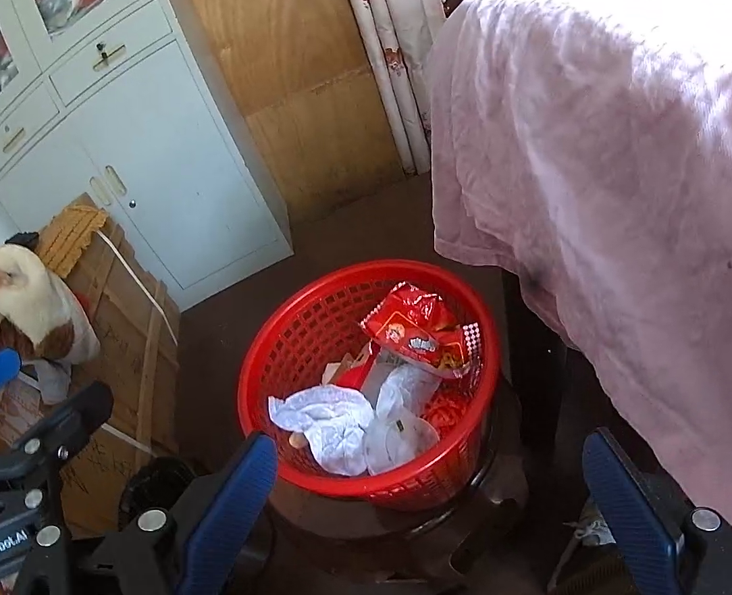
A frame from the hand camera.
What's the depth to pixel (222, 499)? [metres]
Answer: Its depth is about 0.080 metres.
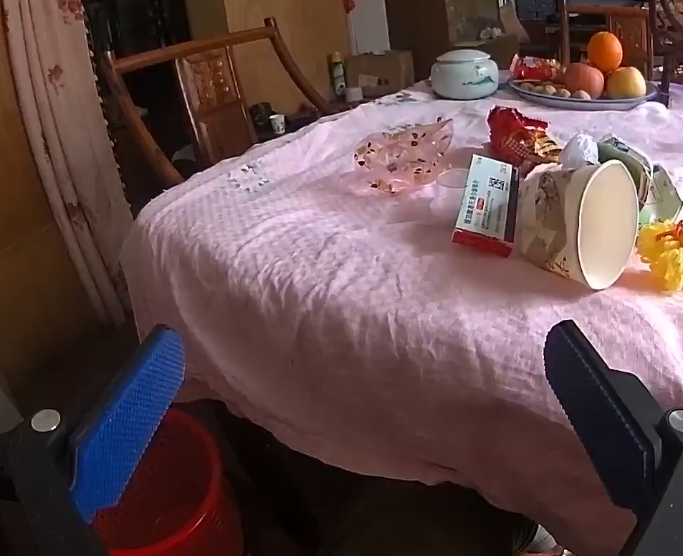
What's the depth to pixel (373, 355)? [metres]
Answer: Its depth is about 0.280 metres.
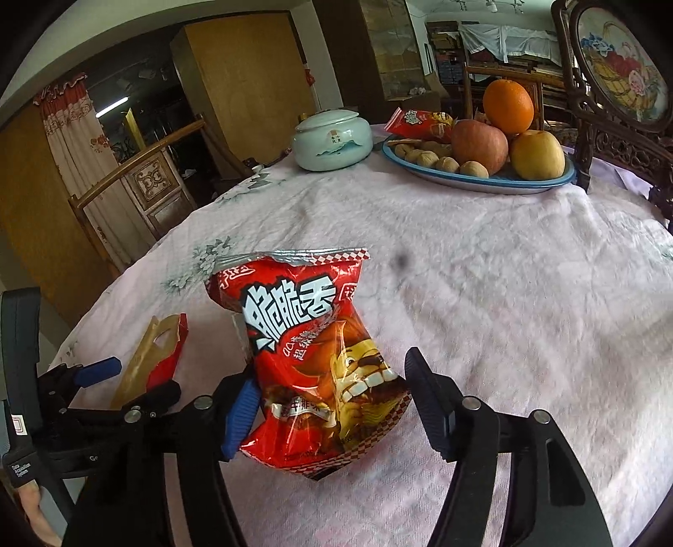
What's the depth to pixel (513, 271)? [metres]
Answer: Its depth is about 0.160 metres.
